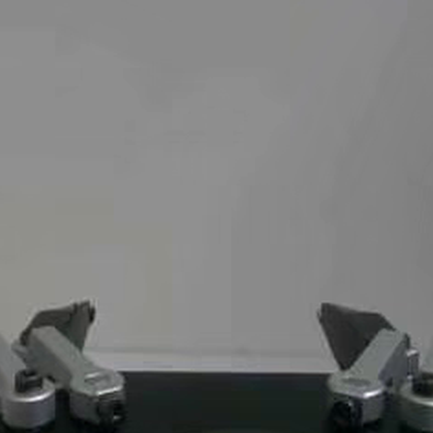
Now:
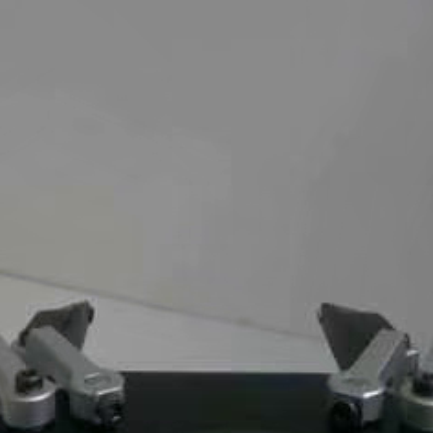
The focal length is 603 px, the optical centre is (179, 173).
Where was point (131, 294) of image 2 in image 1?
[134, 343]
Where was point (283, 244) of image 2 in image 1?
[266, 274]
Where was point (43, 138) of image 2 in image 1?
[28, 212]
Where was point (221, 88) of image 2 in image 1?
[183, 140]
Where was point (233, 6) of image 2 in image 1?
[181, 64]
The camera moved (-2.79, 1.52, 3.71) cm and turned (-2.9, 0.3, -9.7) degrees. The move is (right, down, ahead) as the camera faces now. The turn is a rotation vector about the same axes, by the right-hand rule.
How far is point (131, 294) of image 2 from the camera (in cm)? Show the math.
In image 1: (134, 343)
Lens distortion: small
Corrected for the turn = (134, 343) rotated by (2.9, -0.3, 9.7) degrees = (106, 301)
Disparity in x = 106 - 131 = -25 px
Pixels from centre = 106 - 179 = -73 px
Depth = (focal length · move right - pixels from centre · move ahead) / disparity = (603 · (-2.79) - (-73) · 3.71) / (-25) = (-1682.37 - (-270.83)) / (-25) = -1411.54 / (-25) = 56.5 cm
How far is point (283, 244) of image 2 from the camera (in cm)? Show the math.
In image 1: (266, 274)
Lens distortion: small
Corrected for the turn = (266, 274) rotated by (2.9, -0.3, 9.7) degrees = (247, 256)
Disparity in x = 247 - 283 = -36 px
Pixels from centre = 247 - 179 = 68 px
Depth = (focal length · move right - pixels from centre · move ahead) / disparity = (603 · (-2.79) - 68 · 3.71) / (-36) = (-1682.37 - 252.28) / (-36) = -1934.65 / (-36) = 53.7 cm
